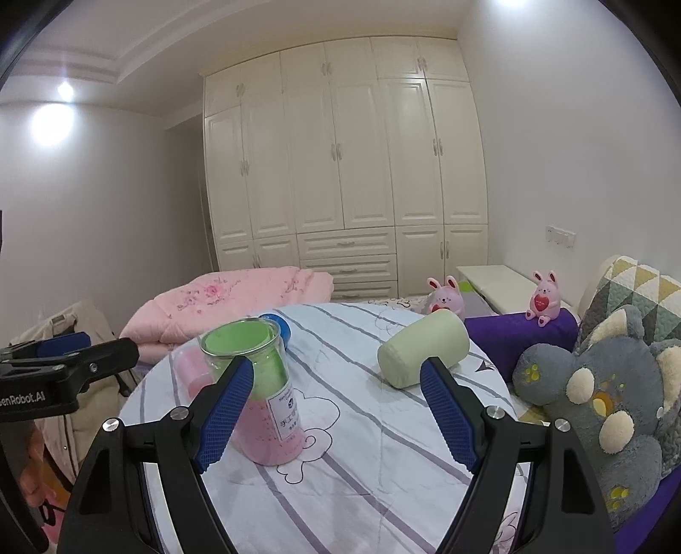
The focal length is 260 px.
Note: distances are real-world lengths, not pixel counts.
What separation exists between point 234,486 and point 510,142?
194.5cm

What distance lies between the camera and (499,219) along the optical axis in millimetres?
1600

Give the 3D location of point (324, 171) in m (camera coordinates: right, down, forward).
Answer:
(-0.088, -0.937, 1.884)

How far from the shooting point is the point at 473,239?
1.88 meters

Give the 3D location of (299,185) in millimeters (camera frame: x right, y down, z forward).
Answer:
(-281, -844, 1942)

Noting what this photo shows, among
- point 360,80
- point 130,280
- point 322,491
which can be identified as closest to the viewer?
point 322,491

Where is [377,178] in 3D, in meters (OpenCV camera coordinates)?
(0.317, -0.865, 1.851)

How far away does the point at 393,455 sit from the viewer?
207 mm

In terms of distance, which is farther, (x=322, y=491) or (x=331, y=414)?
(x=331, y=414)

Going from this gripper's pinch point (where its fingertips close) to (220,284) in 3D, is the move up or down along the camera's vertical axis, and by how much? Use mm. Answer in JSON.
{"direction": "up", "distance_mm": 86}

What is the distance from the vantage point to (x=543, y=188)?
97.7 centimetres

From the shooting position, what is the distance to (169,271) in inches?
107.12

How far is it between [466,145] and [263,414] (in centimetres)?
220.4

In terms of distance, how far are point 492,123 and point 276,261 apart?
205.0cm

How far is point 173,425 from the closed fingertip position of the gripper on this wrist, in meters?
0.08

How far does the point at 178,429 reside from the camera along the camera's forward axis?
62mm

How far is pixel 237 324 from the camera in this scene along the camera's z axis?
0.21 m

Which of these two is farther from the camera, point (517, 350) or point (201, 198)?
point (201, 198)

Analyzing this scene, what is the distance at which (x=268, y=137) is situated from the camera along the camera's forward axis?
1.83 meters

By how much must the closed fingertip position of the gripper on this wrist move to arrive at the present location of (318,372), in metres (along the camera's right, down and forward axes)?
(-0.025, 0.075, 0.227)

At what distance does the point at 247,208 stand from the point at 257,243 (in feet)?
1.05

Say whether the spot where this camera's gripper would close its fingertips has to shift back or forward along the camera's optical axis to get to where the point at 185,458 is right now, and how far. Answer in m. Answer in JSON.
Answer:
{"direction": "back", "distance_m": 0.077}

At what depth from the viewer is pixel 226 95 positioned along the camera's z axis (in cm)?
172.6

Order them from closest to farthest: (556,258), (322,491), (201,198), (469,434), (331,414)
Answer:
(469,434), (322,491), (331,414), (556,258), (201,198)

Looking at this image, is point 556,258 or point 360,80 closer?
point 556,258

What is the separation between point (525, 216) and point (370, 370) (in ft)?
4.96

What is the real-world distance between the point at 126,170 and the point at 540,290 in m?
3.35
